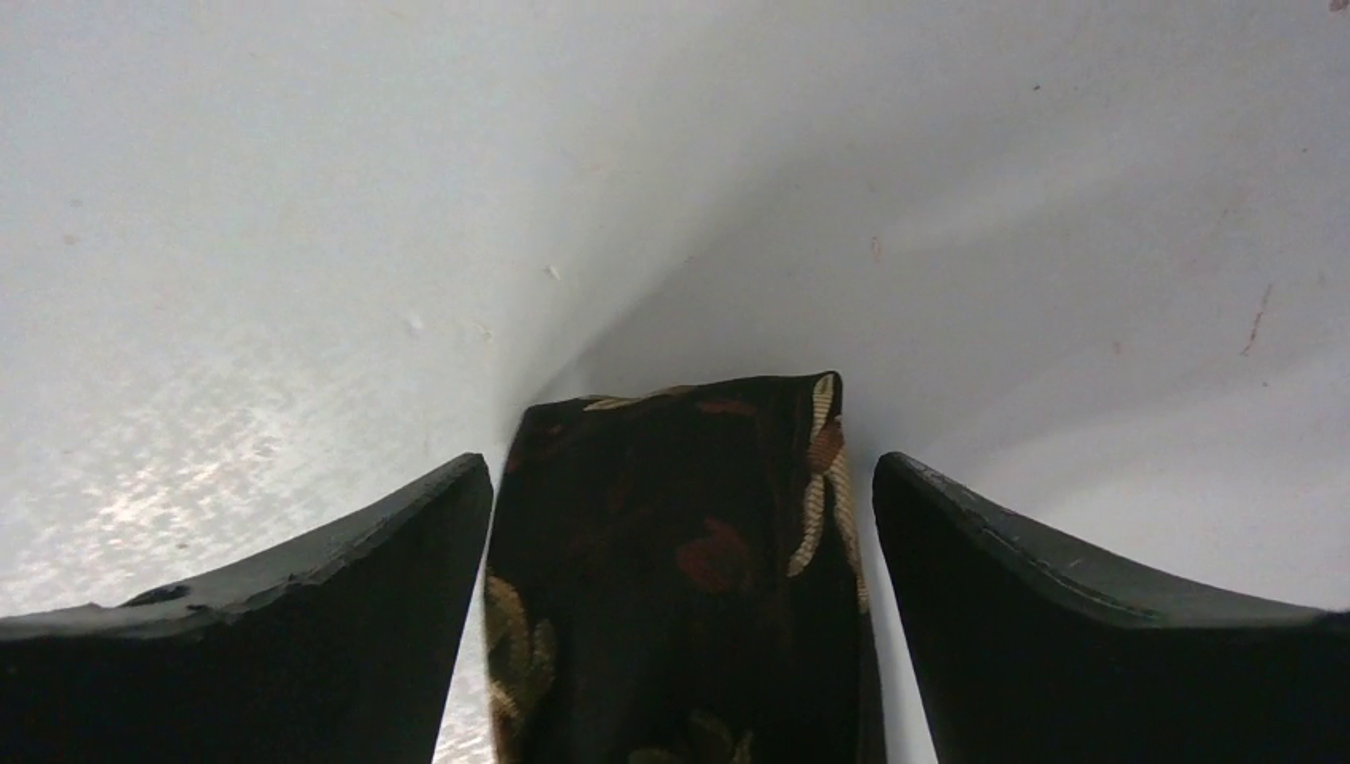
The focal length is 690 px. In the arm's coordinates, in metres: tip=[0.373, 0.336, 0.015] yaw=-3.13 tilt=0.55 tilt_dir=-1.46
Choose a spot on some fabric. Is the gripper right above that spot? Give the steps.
Fabric: at (682, 651)
Where the gripper would land: (677, 465)
Offset right in the picture: about 0.005 m
Offset up in the picture: about -0.001 m
Picture right, in the arm's axes = (cos(yaw), sin(yaw)) = (cos(-3.13), sin(-3.13)) = (-1.000, -0.012)
Picture up, in the arm's axes = (-sin(yaw), cos(yaw)) = (0.012, -1.000)
Move = offset right * picture right + offset up * picture up = 0.005 * (-1.000, -0.012) + (-0.001) * (0.012, -1.000) = (-0.005, 0.001) m
Goal = tip + move = (0.373, 0.336) + (-0.005, 0.001) = (0.368, 0.337) m
Length of the move = sqrt((-0.005)^2 + 0.001^2) = 0.005 m
Lined up (within 0.02 m)? 0.005 < 0.02, so yes
